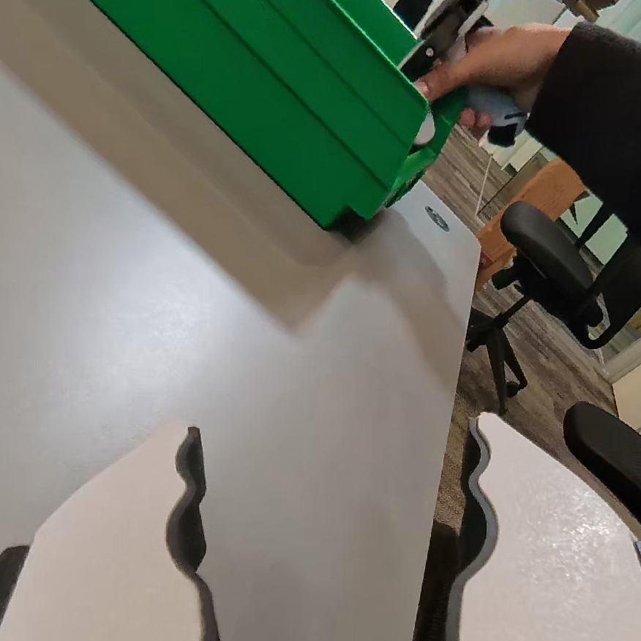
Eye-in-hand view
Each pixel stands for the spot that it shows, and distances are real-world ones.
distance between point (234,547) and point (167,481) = 10.1 cm.
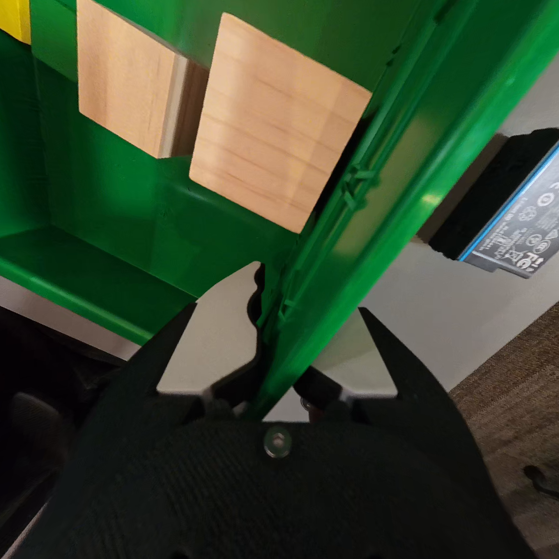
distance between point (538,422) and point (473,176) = 152.4 cm.
